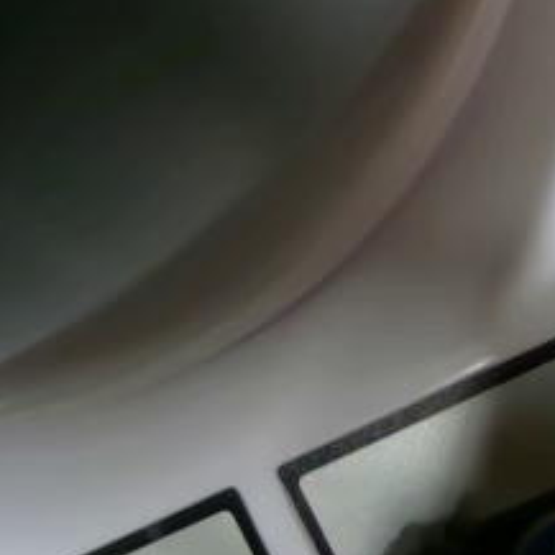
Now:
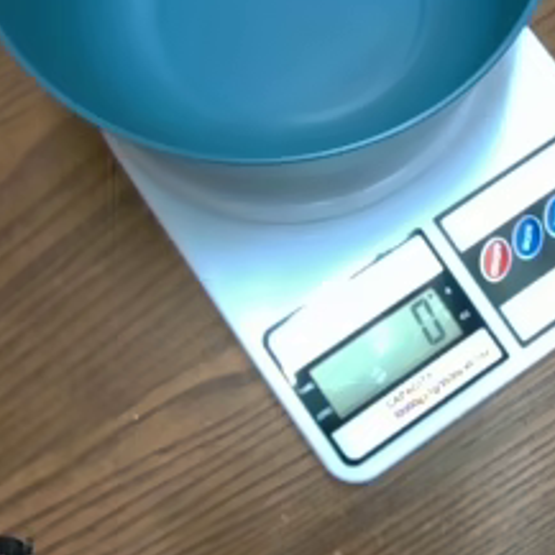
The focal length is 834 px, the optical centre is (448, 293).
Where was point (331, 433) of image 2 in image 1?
out of view
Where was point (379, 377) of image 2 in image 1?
out of view
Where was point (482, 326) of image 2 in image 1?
out of view
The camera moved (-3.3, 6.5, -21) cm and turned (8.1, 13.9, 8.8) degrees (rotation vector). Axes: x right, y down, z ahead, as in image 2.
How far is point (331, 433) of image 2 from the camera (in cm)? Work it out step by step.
Match in image 1: out of view, so can't triangulate
Depth ≈ 28.6 cm
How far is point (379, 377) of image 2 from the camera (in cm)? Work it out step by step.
Match in image 1: out of view, so can't triangulate
Depth ≈ 29.0 cm
